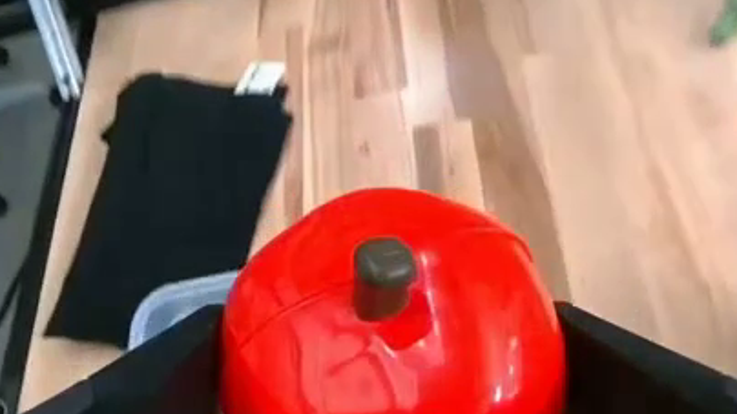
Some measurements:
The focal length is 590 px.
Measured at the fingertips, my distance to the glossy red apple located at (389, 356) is 2.9 cm.
